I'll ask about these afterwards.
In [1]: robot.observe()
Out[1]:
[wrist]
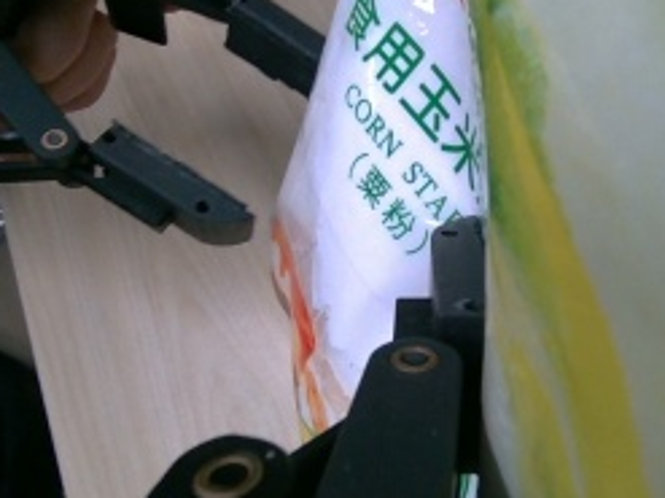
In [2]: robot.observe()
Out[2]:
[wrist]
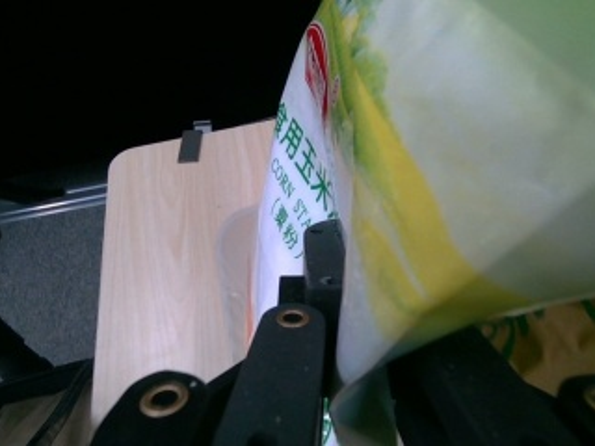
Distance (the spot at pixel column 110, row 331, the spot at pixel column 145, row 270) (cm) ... 5.7
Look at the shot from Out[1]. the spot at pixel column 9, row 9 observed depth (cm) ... 17.5
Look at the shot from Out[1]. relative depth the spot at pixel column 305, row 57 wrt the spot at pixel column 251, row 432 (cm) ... -4.8
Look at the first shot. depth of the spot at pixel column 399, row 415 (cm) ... 6.5
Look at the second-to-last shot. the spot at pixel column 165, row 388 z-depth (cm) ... 23.7
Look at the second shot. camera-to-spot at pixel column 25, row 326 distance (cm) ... 100.9
